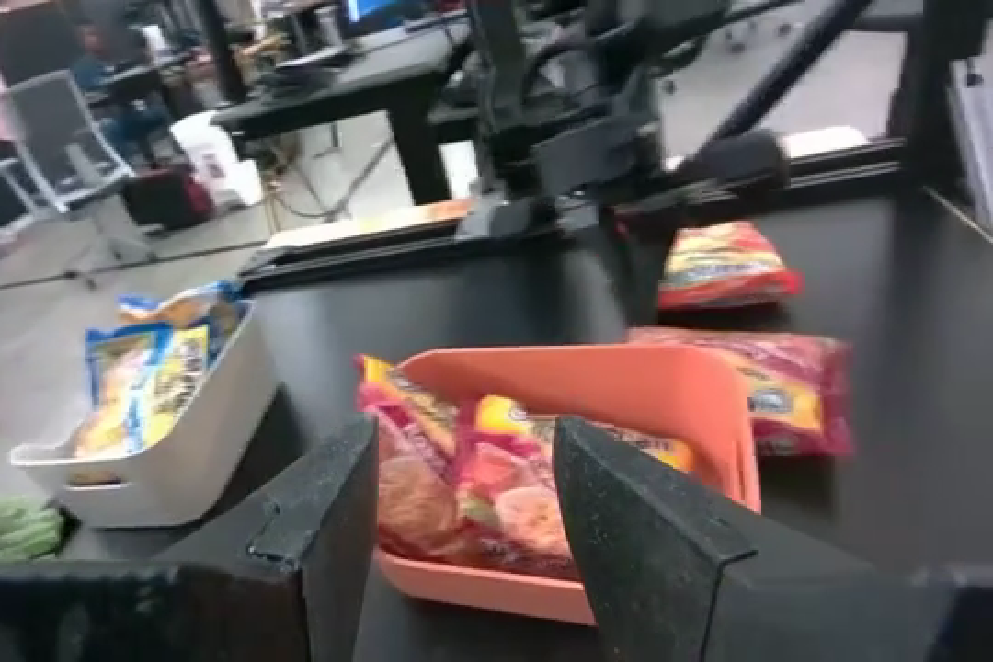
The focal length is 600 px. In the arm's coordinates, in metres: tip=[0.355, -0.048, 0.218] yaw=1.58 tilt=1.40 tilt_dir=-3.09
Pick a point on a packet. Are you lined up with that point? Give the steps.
Packet: at (729, 273)
Going straight down, the gripper lands: below the picture
Gap right in the picture ≈ 0.194 m
Gap up in the picture ≈ 0.329 m
Picture right, in the arm's axes = (cos(yaw), sin(yaw)) = (cos(1.58), sin(1.58)) = (-0.009, 1.000)
Picture up, in the arm's axes = (-sin(yaw), cos(yaw)) = (-1.000, -0.009)
Move = gap right · picture right + gap up · picture up = 0.194 · (-0.009, 1.000) + 0.329 · (-1.000, -0.009) = (-0.331, 0.191) m
Goal = tip + move = (0.355, -0.048) + (-0.331, 0.191) = (0.024, 0.143) m
Distance to move = √((-0.331)² + 0.191²) = 0.382 m
Lined up (within 0.02 m)? 0.382 ≥ 0.02, so no
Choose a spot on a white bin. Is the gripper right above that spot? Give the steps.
White bin: at (173, 477)
Going straight down, the gripper lands: below the picture
Gap right in the picture ≈ -0.228 m
Gap up in the picture ≈ 0.224 m
Picture right, in the arm's axes = (cos(yaw), sin(yaw)) = (cos(1.58), sin(1.58)) = (-0.009, 1.000)
Picture up, in the arm's axes = (-sin(yaw), cos(yaw)) = (-1.000, -0.009)
Move = gap right · picture right + gap up · picture up = -0.228 · (-0.009, 1.000) + 0.224 · (-1.000, -0.009) = (-0.222, -0.230) m
Goal = tip + move = (0.355, -0.048) + (-0.222, -0.230) = (0.133, -0.278) m
Distance to move = √((-0.222)² + (-0.230)²) = 0.320 m
Lined up (within 0.02 m)? 0.320 ≥ 0.02, so no
